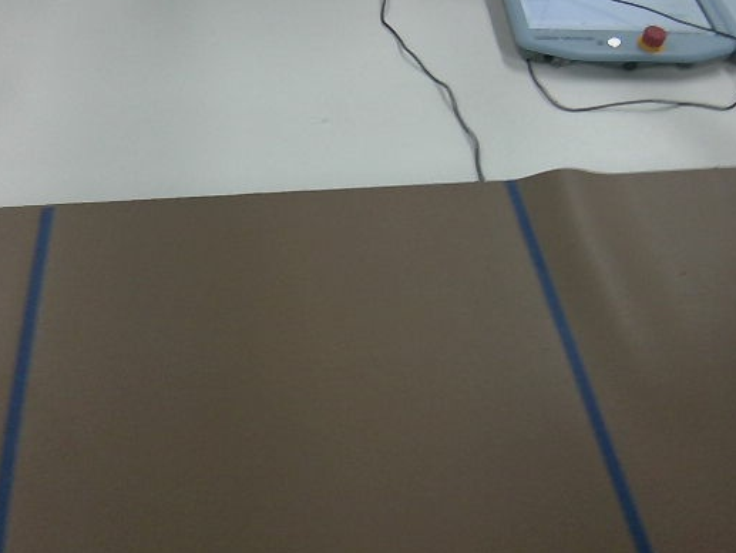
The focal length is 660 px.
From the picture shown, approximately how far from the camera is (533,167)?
76.0 cm

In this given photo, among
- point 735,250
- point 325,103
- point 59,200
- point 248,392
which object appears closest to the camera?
point 248,392

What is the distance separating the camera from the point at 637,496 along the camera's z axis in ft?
1.466

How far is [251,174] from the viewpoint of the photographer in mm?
727

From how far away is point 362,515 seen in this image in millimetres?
432

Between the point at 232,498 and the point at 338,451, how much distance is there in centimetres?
7.4

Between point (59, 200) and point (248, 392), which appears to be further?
point (59, 200)

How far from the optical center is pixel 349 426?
18.26 inches

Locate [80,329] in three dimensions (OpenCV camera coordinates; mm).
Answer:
(-212, 39, 494)

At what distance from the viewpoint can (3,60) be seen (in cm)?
80.6

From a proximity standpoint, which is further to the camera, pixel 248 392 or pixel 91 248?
pixel 91 248

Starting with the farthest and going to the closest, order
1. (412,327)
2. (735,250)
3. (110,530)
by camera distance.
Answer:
(735,250) → (412,327) → (110,530)

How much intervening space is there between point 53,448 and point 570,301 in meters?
0.392

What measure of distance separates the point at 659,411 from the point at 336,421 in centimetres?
23.5

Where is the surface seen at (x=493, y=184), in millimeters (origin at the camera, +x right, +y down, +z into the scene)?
(113, -83, 594)

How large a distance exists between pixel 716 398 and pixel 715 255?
0.137 meters

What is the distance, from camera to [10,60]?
0.807 meters

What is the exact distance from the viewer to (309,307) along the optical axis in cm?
51.5

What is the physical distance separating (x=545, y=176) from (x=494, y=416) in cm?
24.1

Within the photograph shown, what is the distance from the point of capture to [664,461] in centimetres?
46.1

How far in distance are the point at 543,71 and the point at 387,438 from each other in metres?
0.586

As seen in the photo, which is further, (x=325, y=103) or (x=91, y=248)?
(x=325, y=103)

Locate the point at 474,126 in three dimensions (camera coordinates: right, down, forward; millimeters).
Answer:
(129, -181, 791)
